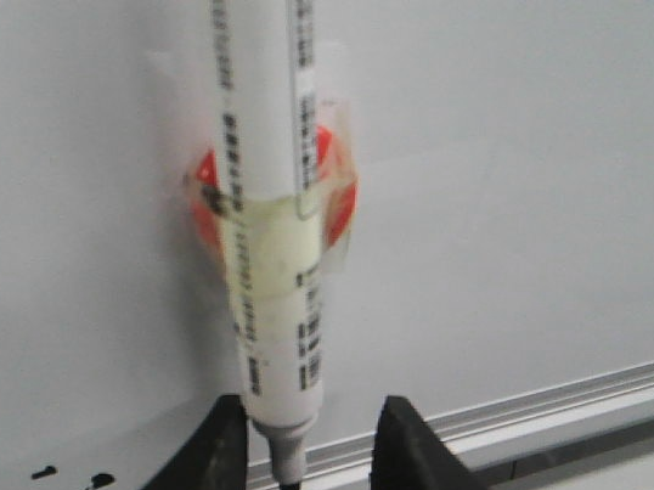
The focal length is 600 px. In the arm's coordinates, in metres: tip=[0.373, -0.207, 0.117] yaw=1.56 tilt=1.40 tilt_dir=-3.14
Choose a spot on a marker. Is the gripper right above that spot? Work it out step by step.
Marker: at (270, 243)
Spot straight below the gripper: (310, 438)
Offset right in the image ≈ -0.005 m
Offset up in the image ≈ -0.004 m
Image right, in the arm's axes = (cos(yaw), sin(yaw)) = (cos(1.56), sin(1.56)) = (0.011, 1.000)
Image up, in the arm's axes = (-sin(yaw), cos(yaw)) = (-1.000, 0.011)
Move = offset right × image right + offset up × image up = -0.005 × (0.011, 1.000) + (-0.004) × (-1.000, 0.011) = (0.004, -0.005) m
Goal = tip + move = (0.373, -0.207) + (0.004, -0.005) = (0.377, -0.212) m
Distance to move = √(0.004² + (-0.005)²) = 0.006 m
Lined up (within 0.02 m)? 0.006 < 0.02, so yes
